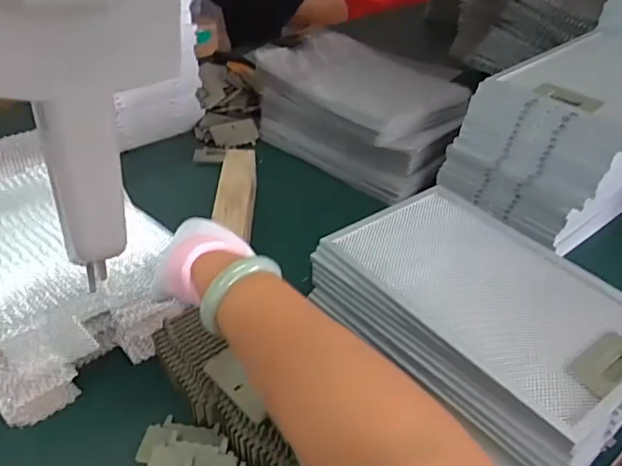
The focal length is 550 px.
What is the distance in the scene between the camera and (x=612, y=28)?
889mm

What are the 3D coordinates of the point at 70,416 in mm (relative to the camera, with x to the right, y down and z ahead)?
(-254, 194, 561)

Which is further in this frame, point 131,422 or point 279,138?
point 279,138

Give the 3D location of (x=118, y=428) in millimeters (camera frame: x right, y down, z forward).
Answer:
(-200, 203, 549)

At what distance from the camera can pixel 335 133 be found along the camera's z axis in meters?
0.921

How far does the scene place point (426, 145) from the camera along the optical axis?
0.843 m

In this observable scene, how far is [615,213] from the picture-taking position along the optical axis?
2.741 feet

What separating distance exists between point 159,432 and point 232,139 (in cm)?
61.4

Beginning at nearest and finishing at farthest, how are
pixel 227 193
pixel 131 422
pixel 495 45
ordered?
pixel 131 422
pixel 227 193
pixel 495 45

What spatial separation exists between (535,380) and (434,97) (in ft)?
1.794

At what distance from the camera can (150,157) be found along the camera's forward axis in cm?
102.5

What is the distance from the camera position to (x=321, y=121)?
3.058 ft

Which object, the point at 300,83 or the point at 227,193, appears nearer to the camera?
the point at 227,193

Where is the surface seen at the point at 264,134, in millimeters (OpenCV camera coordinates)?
(-86, -183, 1051)

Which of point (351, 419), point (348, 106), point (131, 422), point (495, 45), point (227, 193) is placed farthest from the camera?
point (495, 45)

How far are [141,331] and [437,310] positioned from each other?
331mm

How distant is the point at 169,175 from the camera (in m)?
1.003

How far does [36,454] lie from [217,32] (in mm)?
2394

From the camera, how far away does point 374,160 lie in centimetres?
90.1

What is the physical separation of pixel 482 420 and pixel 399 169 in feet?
1.506

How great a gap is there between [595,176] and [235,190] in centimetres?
46.7

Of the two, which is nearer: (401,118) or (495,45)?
(401,118)

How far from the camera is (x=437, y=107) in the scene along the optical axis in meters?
0.879
